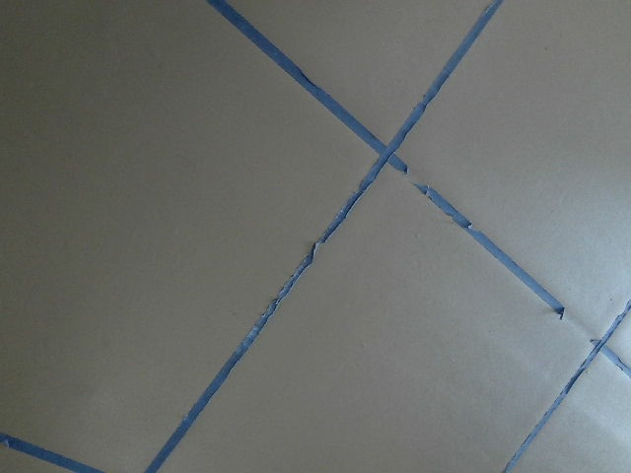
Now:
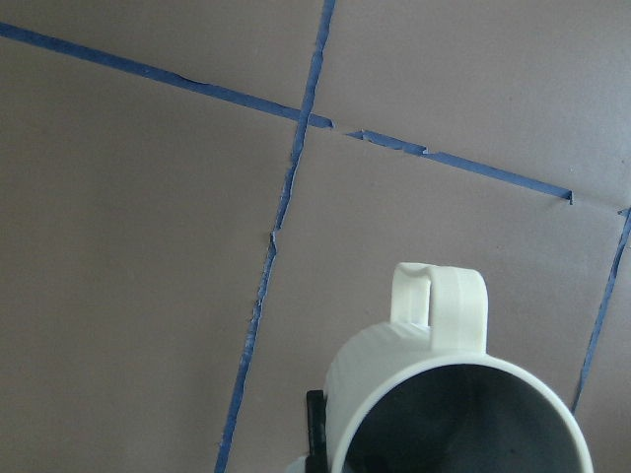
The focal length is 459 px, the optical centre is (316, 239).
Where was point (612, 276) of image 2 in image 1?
[564, 391]
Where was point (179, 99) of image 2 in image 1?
[292, 91]
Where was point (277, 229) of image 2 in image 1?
[321, 241]
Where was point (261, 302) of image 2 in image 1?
[279, 301]
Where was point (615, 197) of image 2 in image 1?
[594, 326]
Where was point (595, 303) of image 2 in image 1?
[543, 409]
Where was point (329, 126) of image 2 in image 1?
[404, 171]
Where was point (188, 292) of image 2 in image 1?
[220, 267]
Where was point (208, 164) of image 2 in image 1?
[289, 159]
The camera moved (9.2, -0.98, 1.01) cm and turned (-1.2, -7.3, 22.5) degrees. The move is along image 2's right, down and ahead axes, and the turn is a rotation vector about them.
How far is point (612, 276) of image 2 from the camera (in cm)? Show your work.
Same point in image 1: (564, 391)
Lens distortion: small
Without the rotation = (564, 391) rotated by (1.2, 7.3, -22.5) degrees = (685, 267)
Disparity in x = 685 - 612 = 73 px
Pixels from centre = 685 - 316 = 369 px
Depth = (focal length * move right - pixels from centre * move ahead) / disparity = (459 * 9.2 - 369 * 1.01) / 73 = (4222.8 - 372.69) / 73 = 3850.11 / 73 = 52.7 cm
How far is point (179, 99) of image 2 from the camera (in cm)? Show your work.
Same point in image 1: (292, 91)
Lens distortion: small
Without the rotation = (292, 91) rotated by (1.2, 7.3, -22.5) degrees = (292, 91)
Disparity in x = 292 - 179 = 113 px
Pixels from centre = 292 - 316 = -24 px
Depth = (focal length * move right - pixels from centre * move ahead) / disparity = (459 * 9.2 - (-24) * 1.01) / 113 = (4222.8 - (-24.24)) / 113 = 4247.04 / 113 = 37.6 cm
